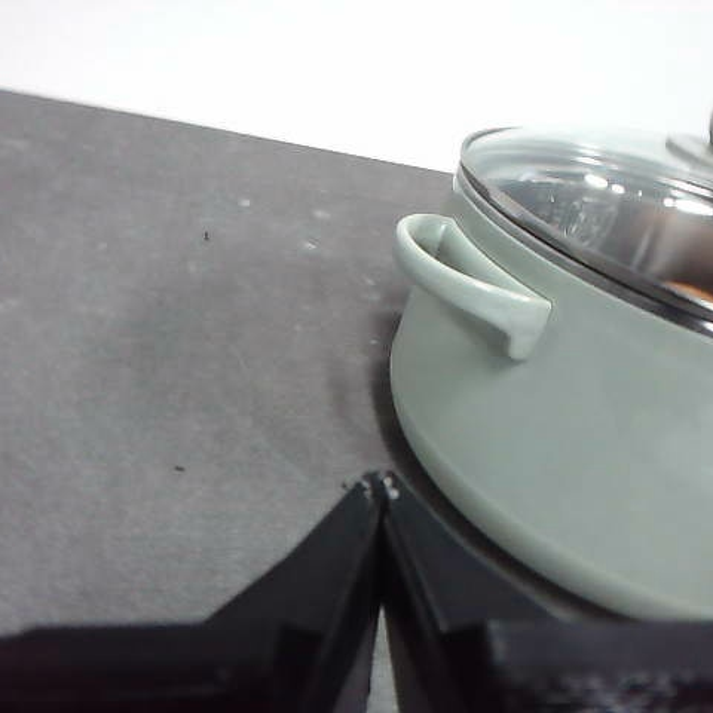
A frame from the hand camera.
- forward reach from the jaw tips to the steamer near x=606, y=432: 9 cm
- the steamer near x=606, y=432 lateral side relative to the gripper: Right
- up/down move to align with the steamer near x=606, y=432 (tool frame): 3 cm down
